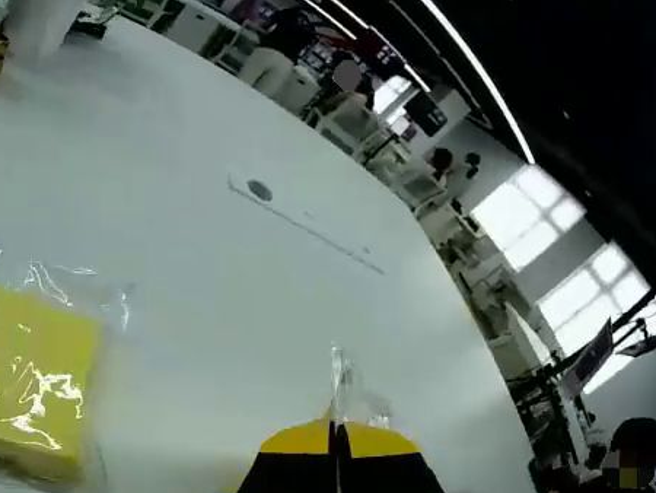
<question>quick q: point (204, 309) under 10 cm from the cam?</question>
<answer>No</answer>
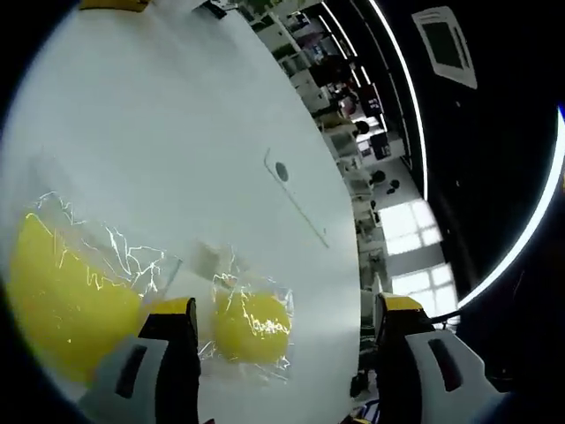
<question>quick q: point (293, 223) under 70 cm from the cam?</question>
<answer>Yes</answer>
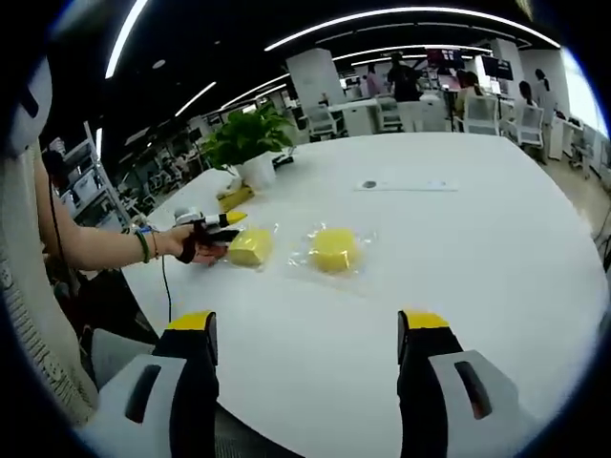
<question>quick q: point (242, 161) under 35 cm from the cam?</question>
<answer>No</answer>
